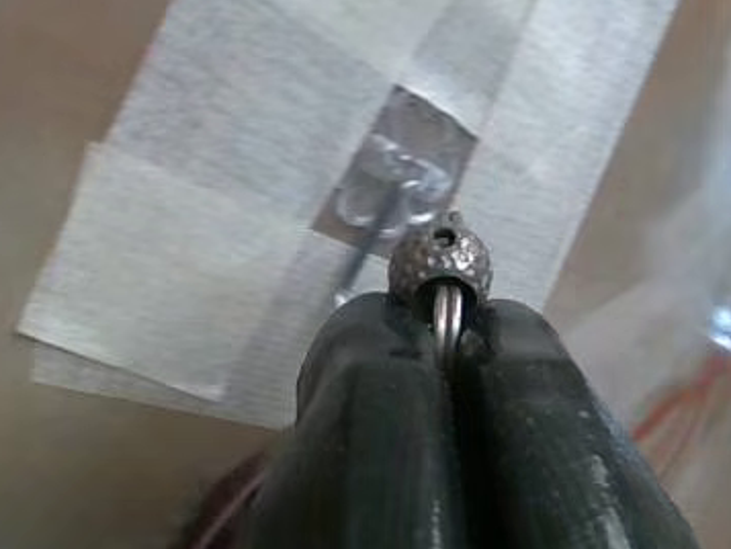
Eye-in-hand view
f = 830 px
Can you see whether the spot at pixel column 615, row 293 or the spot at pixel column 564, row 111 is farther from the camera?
The spot at pixel column 615, row 293
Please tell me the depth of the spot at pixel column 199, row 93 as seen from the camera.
103mm
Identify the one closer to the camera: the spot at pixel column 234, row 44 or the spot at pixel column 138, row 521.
The spot at pixel column 234, row 44
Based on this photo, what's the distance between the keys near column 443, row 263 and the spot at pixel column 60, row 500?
63mm
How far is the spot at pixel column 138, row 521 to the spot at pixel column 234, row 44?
72mm
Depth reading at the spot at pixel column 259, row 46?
105mm
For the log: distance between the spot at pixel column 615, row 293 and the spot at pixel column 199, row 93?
100mm
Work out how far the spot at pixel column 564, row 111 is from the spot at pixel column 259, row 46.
58mm
